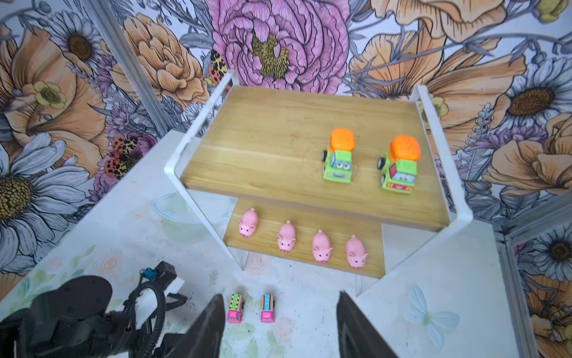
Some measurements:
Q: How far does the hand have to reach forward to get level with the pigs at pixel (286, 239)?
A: That'd be 20.9 cm.
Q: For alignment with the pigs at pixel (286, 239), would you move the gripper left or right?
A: Easy: right.
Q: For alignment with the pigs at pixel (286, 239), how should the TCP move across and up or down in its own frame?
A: Move the gripper 1.3 cm to the right and 13.9 cm down.
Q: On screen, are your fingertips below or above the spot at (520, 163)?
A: The fingertips appear below the spot at (520, 163) in the 2D image.
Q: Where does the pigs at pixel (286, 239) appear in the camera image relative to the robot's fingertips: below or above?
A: The pigs at pixel (286, 239) appears above the robot's fingertips in the camera image.
